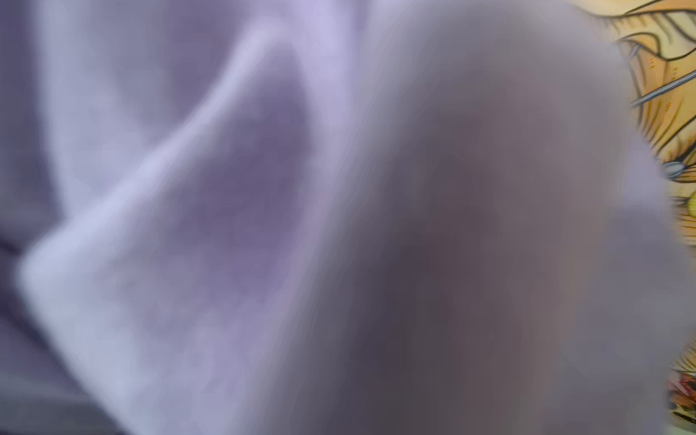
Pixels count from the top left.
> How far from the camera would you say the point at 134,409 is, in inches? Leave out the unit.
2.4
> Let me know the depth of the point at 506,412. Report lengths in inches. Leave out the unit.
2.8
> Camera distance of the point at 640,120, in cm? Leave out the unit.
30.5
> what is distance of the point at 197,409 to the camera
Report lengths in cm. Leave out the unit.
6.2
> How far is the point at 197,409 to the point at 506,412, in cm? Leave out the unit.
7.6
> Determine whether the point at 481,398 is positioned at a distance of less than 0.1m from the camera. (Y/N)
Y
